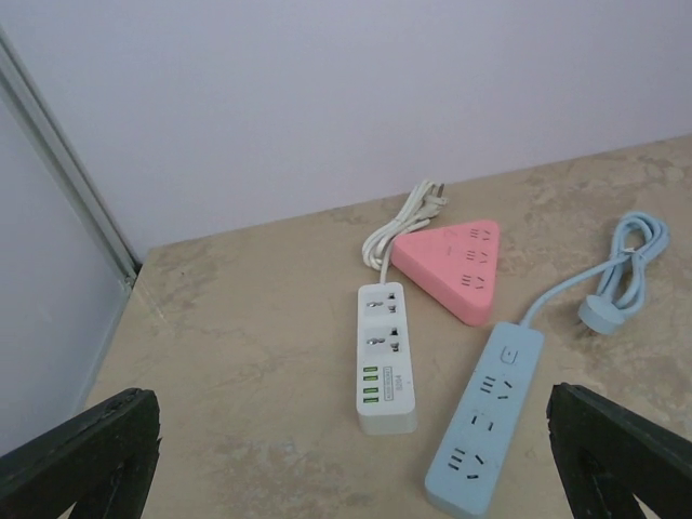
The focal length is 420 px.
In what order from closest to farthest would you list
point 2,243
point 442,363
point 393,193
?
point 442,363, point 2,243, point 393,193

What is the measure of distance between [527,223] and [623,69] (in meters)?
0.270

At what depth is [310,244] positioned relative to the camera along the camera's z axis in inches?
23.27

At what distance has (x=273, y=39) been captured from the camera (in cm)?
50.5

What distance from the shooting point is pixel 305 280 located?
1.747 feet

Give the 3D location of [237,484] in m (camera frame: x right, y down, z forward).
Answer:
(-0.090, 0.183, 0.342)

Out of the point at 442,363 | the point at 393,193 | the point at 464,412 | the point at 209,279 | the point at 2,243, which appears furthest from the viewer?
the point at 393,193

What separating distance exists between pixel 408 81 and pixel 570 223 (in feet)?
0.917

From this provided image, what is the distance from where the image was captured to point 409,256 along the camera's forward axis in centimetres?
46.6

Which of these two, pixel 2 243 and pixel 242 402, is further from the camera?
pixel 2 243

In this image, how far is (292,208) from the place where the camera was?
0.650 metres

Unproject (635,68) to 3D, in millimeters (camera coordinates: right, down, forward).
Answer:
(405, -271, 588)

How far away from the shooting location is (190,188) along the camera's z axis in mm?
609

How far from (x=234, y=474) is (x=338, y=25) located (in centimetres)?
49.4

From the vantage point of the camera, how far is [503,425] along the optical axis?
31.7cm

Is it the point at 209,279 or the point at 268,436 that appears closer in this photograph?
the point at 268,436

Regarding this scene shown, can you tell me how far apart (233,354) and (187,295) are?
137mm

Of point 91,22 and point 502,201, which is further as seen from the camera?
point 502,201

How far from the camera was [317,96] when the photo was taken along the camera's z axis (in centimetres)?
55.4

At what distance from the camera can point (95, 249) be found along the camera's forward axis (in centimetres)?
59.3

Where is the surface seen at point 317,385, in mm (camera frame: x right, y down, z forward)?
(-29, 120, 406)

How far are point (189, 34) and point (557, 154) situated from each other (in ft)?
1.797

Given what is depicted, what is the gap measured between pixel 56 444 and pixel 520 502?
321 mm
